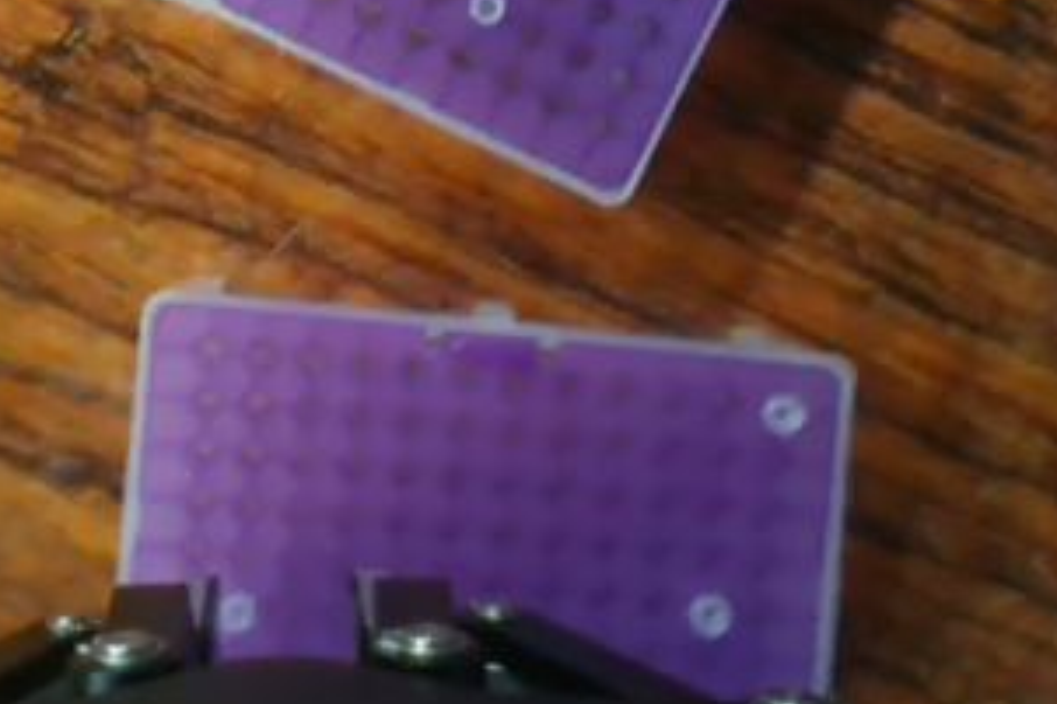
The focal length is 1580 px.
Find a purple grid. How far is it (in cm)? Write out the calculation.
Pixel: (572, 478)
Edges: (131, 470), (836, 526)
Size in the image = sqrt((836 - 131)**2 + (526 - 470)**2) = 707 px
Real size ~ 12.4 cm
Depth = focal length * real size / size in the image = 1580 * 12.4 / 707 = 27.7 cm
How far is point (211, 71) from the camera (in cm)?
31.7
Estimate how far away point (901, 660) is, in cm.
31.5
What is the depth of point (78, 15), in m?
0.318
